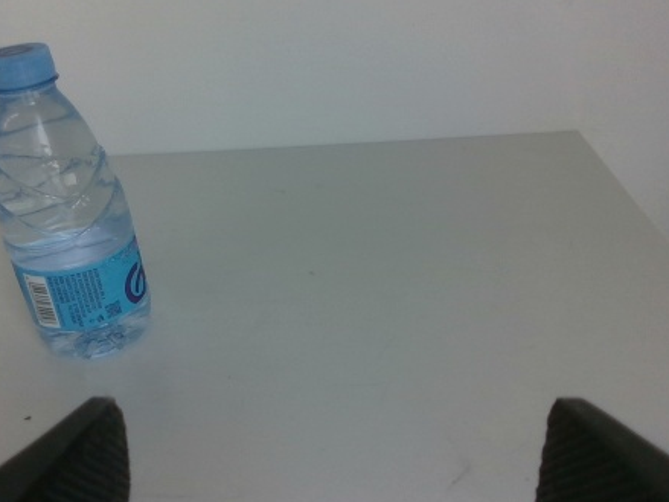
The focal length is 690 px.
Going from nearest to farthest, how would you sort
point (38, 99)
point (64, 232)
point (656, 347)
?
point (38, 99), point (64, 232), point (656, 347)

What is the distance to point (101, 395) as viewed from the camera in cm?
35.2

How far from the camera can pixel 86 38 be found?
0.570 meters

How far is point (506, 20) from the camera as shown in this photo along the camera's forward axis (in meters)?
0.590

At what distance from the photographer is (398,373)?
0.358 metres

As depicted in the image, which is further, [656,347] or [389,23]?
[389,23]

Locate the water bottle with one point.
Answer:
(66, 208)

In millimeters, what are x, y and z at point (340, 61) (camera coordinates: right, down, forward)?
(5, -162, 596)

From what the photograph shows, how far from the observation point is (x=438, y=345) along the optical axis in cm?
37.8

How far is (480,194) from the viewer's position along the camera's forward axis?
54.6cm

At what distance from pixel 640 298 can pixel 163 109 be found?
16.18 inches

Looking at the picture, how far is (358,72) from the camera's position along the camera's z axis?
0.602 meters

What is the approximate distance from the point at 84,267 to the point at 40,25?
0.313m

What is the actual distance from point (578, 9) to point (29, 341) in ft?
1.626

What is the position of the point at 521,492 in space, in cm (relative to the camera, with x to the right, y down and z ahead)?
(7.7, 10.0, 29.0)

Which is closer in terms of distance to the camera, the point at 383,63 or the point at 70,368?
the point at 70,368

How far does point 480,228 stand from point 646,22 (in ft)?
0.841

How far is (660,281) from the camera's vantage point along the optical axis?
0.426 meters
